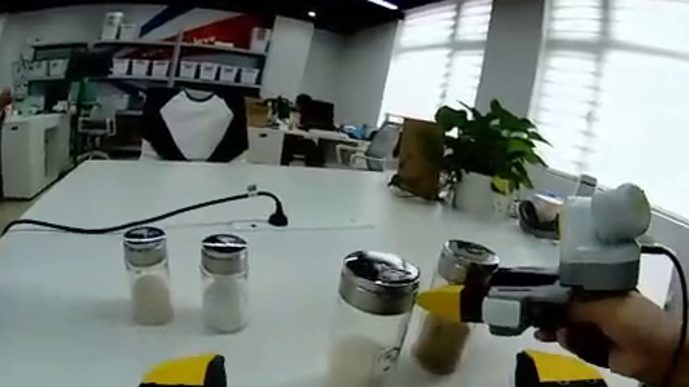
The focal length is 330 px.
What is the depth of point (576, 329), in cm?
18.7
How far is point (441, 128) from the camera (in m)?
1.003
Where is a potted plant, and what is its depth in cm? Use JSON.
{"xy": [492, 145], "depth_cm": 90.0}
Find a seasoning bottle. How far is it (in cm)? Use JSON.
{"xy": [379, 281], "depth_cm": 19.6}
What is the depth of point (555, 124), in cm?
223.0
